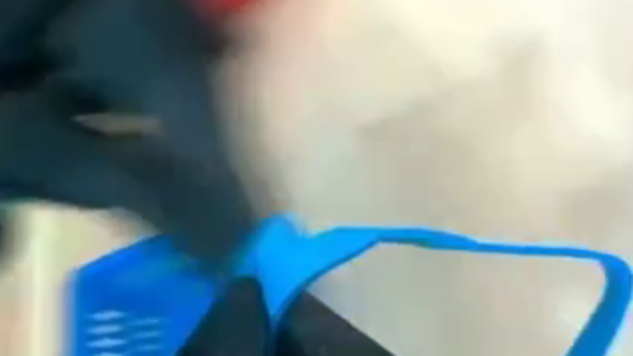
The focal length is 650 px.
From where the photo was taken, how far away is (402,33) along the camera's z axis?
0.314 m

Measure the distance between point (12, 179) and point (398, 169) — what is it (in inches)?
7.11

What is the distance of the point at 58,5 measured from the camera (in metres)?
0.146

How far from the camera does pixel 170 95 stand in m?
0.144

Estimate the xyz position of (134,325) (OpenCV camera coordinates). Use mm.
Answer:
(-92, 74, 316)

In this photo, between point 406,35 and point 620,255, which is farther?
point 406,35

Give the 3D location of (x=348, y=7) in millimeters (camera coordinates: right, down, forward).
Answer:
(15, -87, 341)

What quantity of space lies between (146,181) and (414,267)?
152 millimetres

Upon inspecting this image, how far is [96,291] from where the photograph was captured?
0.298m

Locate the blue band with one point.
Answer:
(270,263)

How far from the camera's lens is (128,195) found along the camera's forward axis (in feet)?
0.471

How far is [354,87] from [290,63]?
0.048m

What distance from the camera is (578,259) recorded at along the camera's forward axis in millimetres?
237

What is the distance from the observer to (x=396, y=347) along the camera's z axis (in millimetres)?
262

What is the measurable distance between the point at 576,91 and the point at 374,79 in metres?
0.089

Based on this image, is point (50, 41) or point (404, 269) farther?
point (404, 269)

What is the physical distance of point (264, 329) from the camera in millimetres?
86
